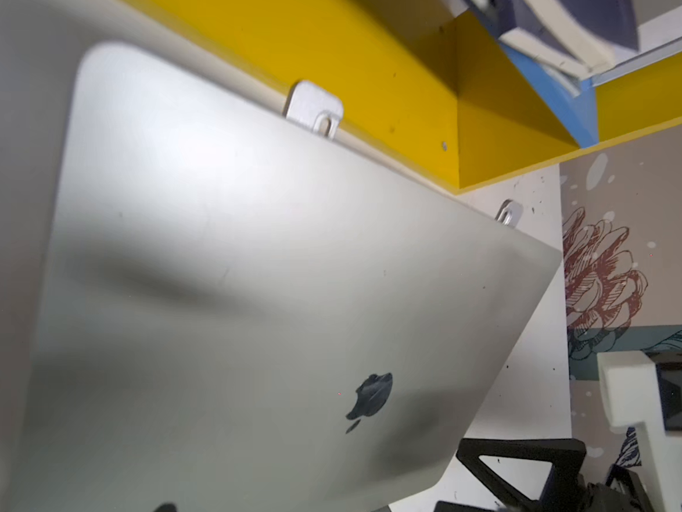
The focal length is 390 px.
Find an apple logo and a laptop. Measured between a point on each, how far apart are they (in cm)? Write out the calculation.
Apple logo: pixel (374, 390), depth ≈ 21.1 cm
Laptop: pixel (285, 308), depth ≈ 14.8 cm
Gap across the image ≈ 5.8 cm
Depth gap = 21.1 − 14.8 = 6.3 cm
Straight-line distance = √(gap across the image² + depth gap²) = √(5.8² + 6.3²) = 8.6 cm
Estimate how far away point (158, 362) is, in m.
0.127
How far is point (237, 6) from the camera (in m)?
0.255
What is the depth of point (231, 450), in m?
0.167
